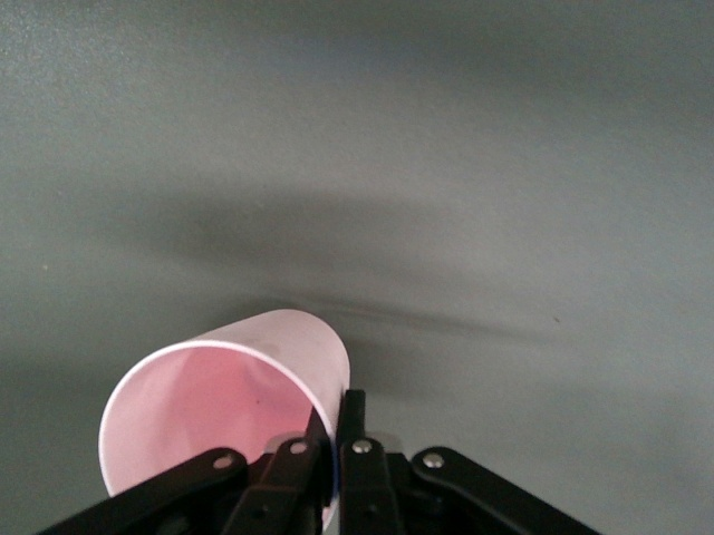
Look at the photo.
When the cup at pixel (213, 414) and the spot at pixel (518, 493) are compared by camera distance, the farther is the cup at pixel (213, 414).
